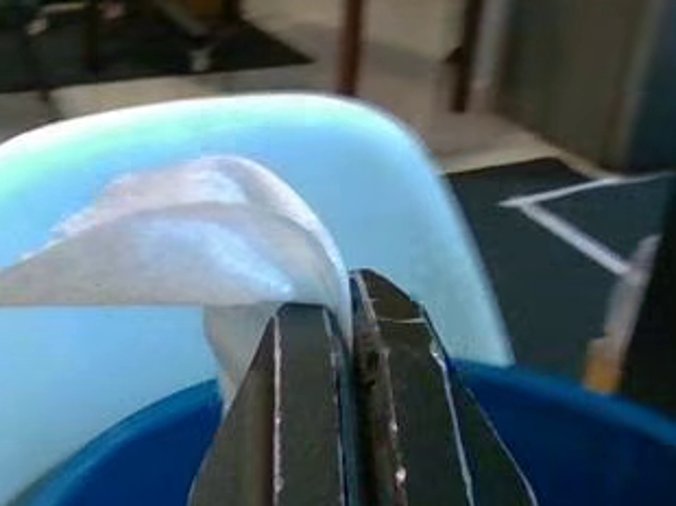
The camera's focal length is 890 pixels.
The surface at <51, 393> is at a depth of thirty-eight centimetres.
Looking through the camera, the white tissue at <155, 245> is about eleven centimetres away.
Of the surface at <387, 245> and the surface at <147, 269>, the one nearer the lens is the surface at <147, 269>.
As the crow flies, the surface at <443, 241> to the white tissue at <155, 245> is thirty-nine centimetres.
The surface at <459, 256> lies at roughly fifty centimetres from the camera.
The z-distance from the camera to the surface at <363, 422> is eight centimetres.
